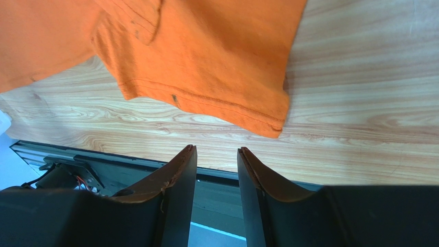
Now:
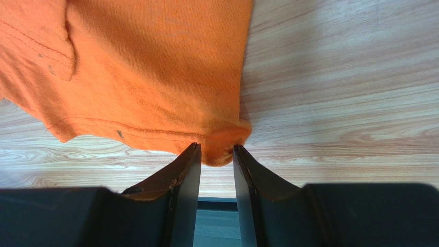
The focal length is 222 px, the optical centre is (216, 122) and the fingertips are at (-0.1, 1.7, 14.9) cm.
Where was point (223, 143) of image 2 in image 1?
[262, 116]
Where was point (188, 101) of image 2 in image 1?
[240, 71]
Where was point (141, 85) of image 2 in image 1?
[203, 55]
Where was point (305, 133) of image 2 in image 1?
[336, 113]
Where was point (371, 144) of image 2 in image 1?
[397, 130]
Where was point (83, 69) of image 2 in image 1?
[160, 37]
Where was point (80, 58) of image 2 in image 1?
[161, 27]
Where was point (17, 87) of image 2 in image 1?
[106, 48]
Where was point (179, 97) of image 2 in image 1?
[234, 66]
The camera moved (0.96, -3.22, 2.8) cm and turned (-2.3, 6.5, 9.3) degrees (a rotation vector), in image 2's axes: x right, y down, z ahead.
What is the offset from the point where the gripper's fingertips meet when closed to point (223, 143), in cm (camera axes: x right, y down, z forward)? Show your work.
Match in image 1: (262, 116)
Lens distortion: small
Corrected for the turn = (262, 116) rotated by (2.3, -6.5, -9.3) degrees = (234, 102)
Shift in y = 102 - 143 = -41 px
Pixels from centre = 102 - 122 = -20 px
Depth = (focal length * move down - pixels from centre * move ahead) / shift = (222 * (-3.22) - (-20) * 2.8) / (-41) = (-714.84 - (-56)) / (-41) = -658.84 / (-41) = 16.1 cm
Right of the camera = (x - centre x) * depth / focal length = (223 - 216) * 16.1 / 222 = 0.5 cm
Down from the camera = (y - centre y) * depth / focal length = (143 - 122) * 16.1 / 222 = 1.5 cm
From the fingertips = (right, down, depth) - fingertips = (0.5, 1.5, 16.1) - (-0.1, 1.7, 14.9) = (0.6, -0.2, 1.2) cm
Is that point where the fingertips would close? maybe
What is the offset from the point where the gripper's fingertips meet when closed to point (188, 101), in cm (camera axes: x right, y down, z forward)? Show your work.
Match in image 1: (240, 71)
Lens distortion: small
Corrected for the turn = (240, 71) rotated by (2.3, -6.5, -9.3) degrees = (206, 61)
Shift in y = 61 - 101 = -40 px
Pixels from centre = 61 - 122 = -61 px
Depth = (focal length * move down - pixels from centre * move ahead) / shift = (222 * (-3.22) - (-61) * 2.8) / (-40) = (-714.84 - (-170.8)) / (-40) = -544.04 / (-40) = 13.6 cm
Right of the camera = (x - centre x) * depth / focal length = (188 - 216) * 13.6 / 222 = -1.7 cm
Down from the camera = (y - centre y) * depth / focal length = (101 - 122) * 13.6 / 222 = -1.3 cm
From the fingertips = (right, down, depth) - fingertips = (-1.7, -1.3, 13.6) - (-0.1, 1.7, 14.9) = (-1.6, -3.0, -1.3) cm
Is that point where the fingertips would close? no
